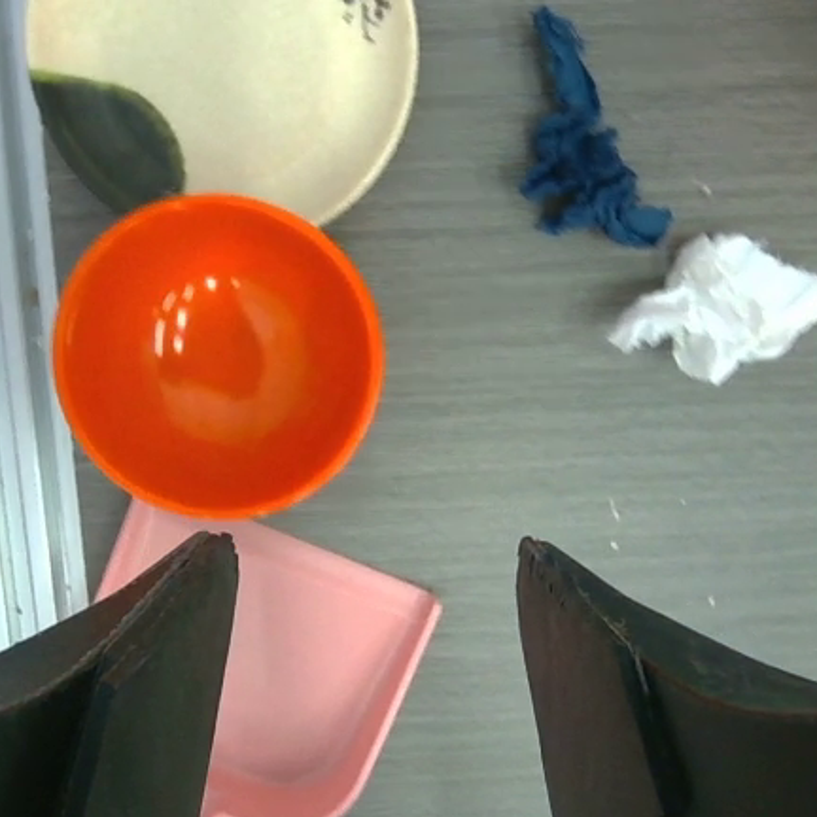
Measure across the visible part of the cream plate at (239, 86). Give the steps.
Actual size: about 14.5 cm
Edges: (42, 113), (409, 113)
Size in pixels = 409 - 42 = 367 px
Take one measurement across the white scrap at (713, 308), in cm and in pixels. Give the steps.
Actual size: about 5.9 cm
Edges: (670, 269), (769, 360)
Size in pixels = sqrt((769 - 670)^2 + (360 - 269)^2) = 134 px
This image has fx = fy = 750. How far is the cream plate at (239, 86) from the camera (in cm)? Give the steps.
Distance from the camera = focal length * actual size / size in pixels = 750 * 14.5 / 367 = 29.6 cm
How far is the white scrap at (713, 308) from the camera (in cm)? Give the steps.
Distance from the camera = focal length * actual size / size in pixels = 750 * 5.9 / 134 = 33.0 cm
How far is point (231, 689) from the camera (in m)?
0.349
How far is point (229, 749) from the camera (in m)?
0.353
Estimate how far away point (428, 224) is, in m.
0.315
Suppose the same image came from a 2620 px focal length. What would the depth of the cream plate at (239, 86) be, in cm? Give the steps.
Distance from the camera = focal length * actual size / size in pixels = 2620 * 14.5 / 367 = 103.5 cm
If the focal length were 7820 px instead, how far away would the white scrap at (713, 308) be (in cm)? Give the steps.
Distance from the camera = focal length * actual size / size in pixels = 7820 * 5.9 / 134 = 344.3 cm
